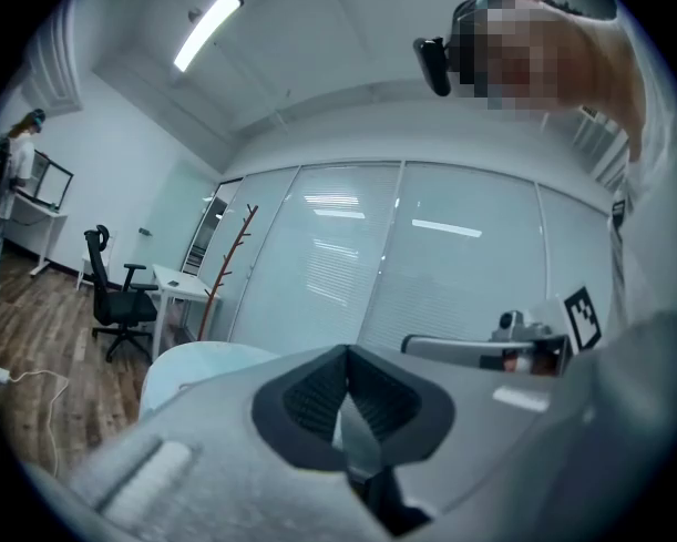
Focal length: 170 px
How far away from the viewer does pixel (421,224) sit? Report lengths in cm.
I'd estimate 104.0 cm.
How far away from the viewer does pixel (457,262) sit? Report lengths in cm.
I'd estimate 90.0 cm.
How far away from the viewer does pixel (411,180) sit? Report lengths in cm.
I'd estimate 114.2 cm.
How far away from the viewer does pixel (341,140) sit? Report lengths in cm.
I'd estimate 151.9 cm.
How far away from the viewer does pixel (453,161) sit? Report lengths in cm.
I'd estimate 101.0 cm.
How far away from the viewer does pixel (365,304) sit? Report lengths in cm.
I'd estimate 104.6 cm.
